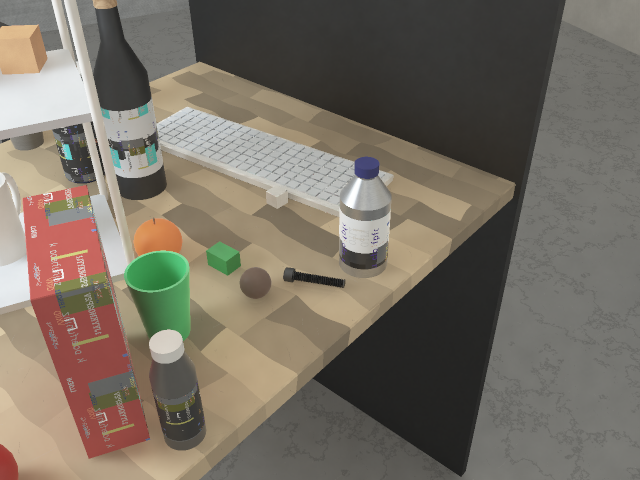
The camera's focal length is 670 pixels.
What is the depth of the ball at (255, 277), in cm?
82.1
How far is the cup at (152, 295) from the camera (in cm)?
72.9
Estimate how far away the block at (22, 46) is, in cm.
81.0
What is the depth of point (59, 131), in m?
1.010
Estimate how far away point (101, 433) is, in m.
0.656
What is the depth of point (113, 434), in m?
0.663
